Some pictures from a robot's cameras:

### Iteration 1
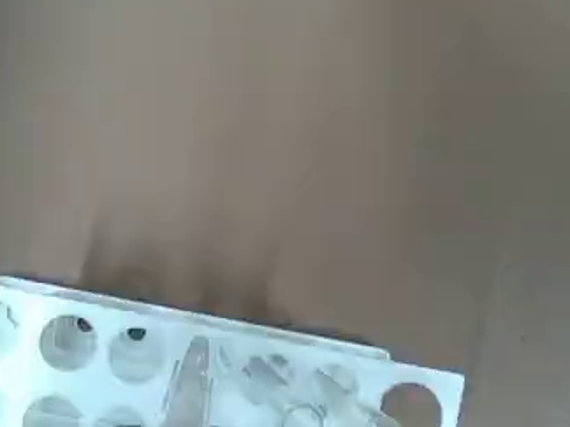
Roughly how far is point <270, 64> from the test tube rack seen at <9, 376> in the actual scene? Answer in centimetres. approx 22.8 cm
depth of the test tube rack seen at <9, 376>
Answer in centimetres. Roughly 25.7 cm from the viewpoint.
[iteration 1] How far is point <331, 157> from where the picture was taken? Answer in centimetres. Depth: 40.0 cm.

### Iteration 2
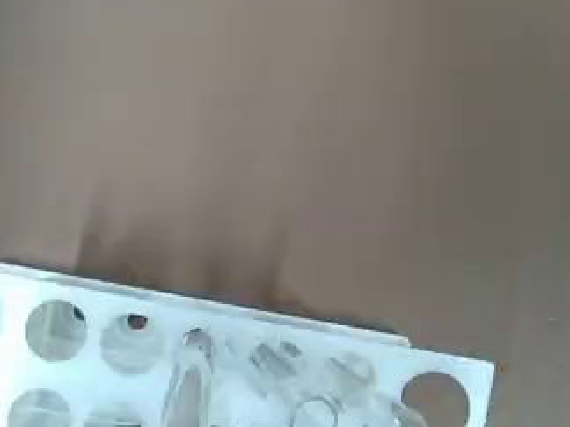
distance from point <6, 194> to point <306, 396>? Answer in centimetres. About 18.5 cm apart.
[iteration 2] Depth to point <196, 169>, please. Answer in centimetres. Roughly 35.6 cm from the viewpoint.
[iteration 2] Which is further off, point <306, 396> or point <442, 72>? The farther one is point <442, 72>.
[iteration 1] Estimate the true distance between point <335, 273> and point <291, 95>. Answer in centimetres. That's roughly 10.5 cm.
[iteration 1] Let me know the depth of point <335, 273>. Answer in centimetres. The depth is 39.5 cm.
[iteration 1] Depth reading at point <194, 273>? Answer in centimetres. Roughly 37.7 cm from the viewpoint.
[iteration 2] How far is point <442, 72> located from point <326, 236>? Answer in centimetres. 11.1 cm or so.
